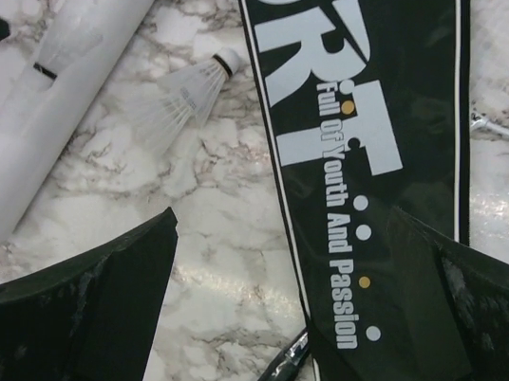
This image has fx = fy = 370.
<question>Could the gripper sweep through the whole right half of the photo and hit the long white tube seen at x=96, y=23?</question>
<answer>No.</answer>
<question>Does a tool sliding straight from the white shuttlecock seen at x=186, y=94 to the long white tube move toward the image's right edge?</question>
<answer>No.</answer>
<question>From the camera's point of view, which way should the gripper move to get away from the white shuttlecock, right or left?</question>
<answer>Right.</answer>
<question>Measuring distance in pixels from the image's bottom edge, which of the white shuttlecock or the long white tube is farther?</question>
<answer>The long white tube.</answer>
